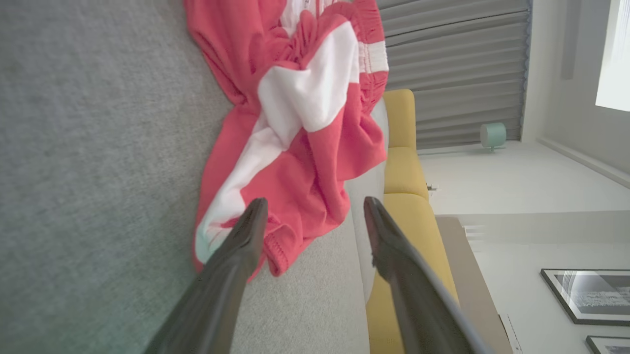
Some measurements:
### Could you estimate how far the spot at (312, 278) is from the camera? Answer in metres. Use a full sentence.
The picture puts the spot at (312, 278) at a depth of 0.24m.

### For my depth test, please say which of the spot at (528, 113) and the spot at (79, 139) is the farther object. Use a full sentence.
Comparing the spot at (79, 139) and the spot at (528, 113), the more distant object is the spot at (528, 113).

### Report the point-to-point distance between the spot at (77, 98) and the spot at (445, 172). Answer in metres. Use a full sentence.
The Euclidean distance from the spot at (77, 98) to the spot at (445, 172) measures 3.04m.

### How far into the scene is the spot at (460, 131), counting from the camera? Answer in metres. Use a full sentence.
From the viewpoint of this photo, the spot at (460, 131) is 3.42m away.

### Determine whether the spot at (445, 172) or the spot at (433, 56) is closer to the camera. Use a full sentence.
Measured from the camera, the closer of the spot at (445, 172) and the spot at (433, 56) is the spot at (445, 172).

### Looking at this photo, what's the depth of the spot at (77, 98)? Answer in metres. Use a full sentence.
Looking through the camera, the spot at (77, 98) is about 0.08m away.

